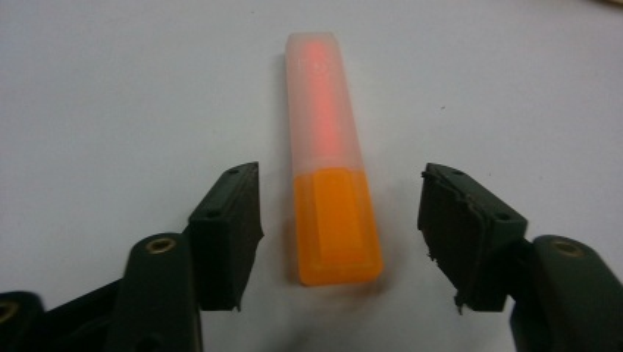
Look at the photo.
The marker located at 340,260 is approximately 26 millimeters in width.
